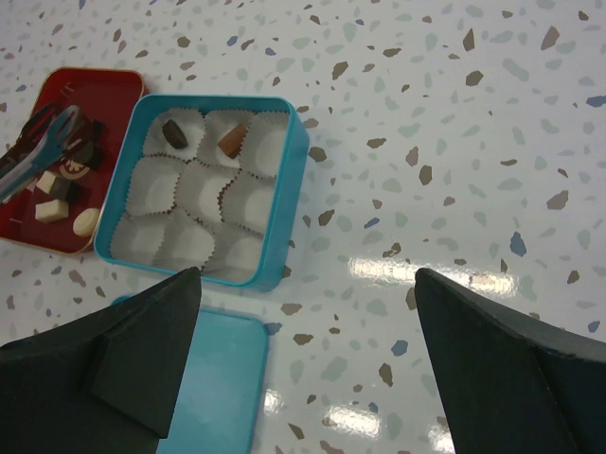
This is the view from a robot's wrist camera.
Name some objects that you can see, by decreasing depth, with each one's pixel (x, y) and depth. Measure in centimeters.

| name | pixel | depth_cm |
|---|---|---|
| red tray | [109, 96] | 48.5 |
| dark chocolate | [98, 128] | 46.8 |
| white chocolate | [45, 183] | 45.5 |
| dark chocolate | [89, 155] | 44.4 |
| white chocolate | [55, 210] | 44.2 |
| dark chocolate | [64, 189] | 44.2 |
| white chocolate | [84, 224] | 42.7 |
| white paper cup liner | [192, 122] | 42.7 |
| brown chocolate | [172, 132] | 42.0 |
| white paper cup liner | [153, 180] | 41.8 |
| white paper cup liner | [219, 123] | 40.8 |
| white paper cup liner | [133, 239] | 40.6 |
| white paper cup liner | [199, 187] | 40.2 |
| brown chocolate | [230, 144] | 40.2 |
| white paper cup liner | [186, 242] | 39.6 |
| white paper cup liner | [261, 151] | 39.5 |
| white paper cup liner | [246, 202] | 39.0 |
| white paper cup liner | [236, 255] | 38.1 |
| blue tongs | [52, 133] | 37.7 |
| teal rectangular box | [269, 272] | 33.9 |

